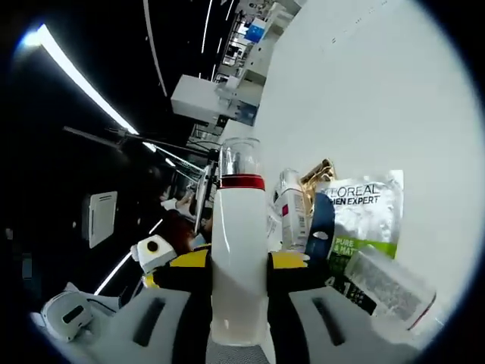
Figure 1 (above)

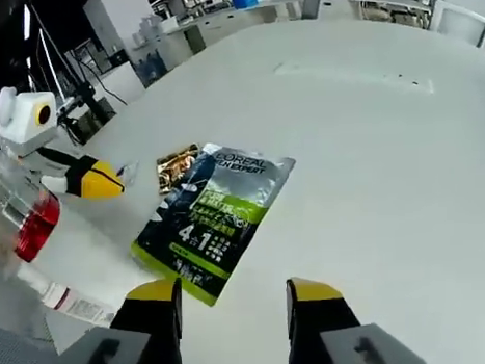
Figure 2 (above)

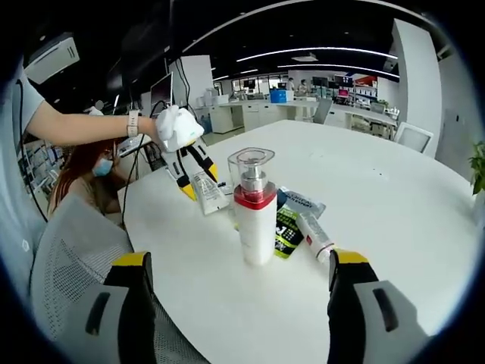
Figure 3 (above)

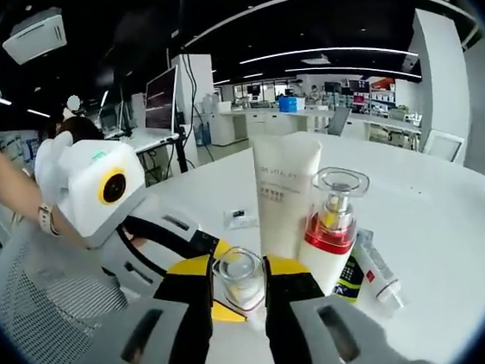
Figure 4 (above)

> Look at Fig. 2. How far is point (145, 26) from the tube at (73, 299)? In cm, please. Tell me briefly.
Roughly 407.7 cm in a straight line.
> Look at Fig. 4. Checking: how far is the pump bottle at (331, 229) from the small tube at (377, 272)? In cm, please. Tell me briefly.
Approximately 14.2 cm.
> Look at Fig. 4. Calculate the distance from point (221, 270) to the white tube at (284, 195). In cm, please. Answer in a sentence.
The distance is about 7.7 cm.
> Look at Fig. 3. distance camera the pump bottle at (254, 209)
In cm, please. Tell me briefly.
Somewhere near 15.5 cm.
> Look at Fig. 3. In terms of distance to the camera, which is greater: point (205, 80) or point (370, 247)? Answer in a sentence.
That's point (205, 80).
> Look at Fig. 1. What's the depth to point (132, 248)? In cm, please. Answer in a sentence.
Point (132, 248) sits about 25.6 cm away.
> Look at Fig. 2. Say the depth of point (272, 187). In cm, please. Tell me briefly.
Depth: 20.3 cm.
